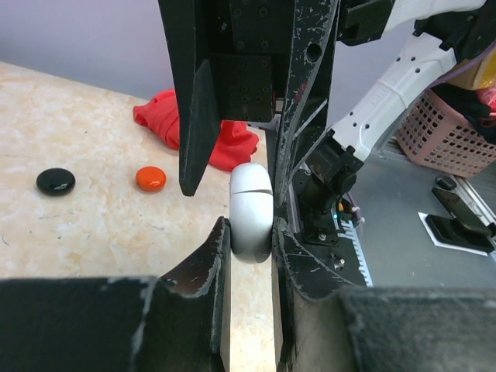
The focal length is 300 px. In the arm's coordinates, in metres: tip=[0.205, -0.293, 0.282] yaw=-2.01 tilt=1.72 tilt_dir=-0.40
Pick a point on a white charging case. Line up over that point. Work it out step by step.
White charging case: pixel (251, 203)
Going straight down, the gripper lands at: (253, 225)
Gap right in the picture ≈ -0.006 m
Gap up in the picture ≈ -0.006 m (measured in the arm's xy plane; from this camera angle, the point appears above the landing spot)
Picture right, in the arm's axes = (cos(yaw), sin(yaw)) = (cos(-2.01), sin(-2.01)) = (-0.425, -0.905)
Picture up, in the arm's axes = (-sin(yaw), cos(yaw)) = (0.905, -0.425)
Move = gap right × picture right + gap up × picture up = -0.006 × (-0.425, -0.905) + (-0.006) × (0.905, -0.425) = (-0.003, 0.008) m
Target = tip + move = (0.205, -0.293) + (-0.003, 0.008) = (0.202, -0.285) m
Length of the move = √((-0.003)² + 0.008²) = 0.009 m
Already lined up (within 0.02 m)? 0.009 < 0.02, so yes
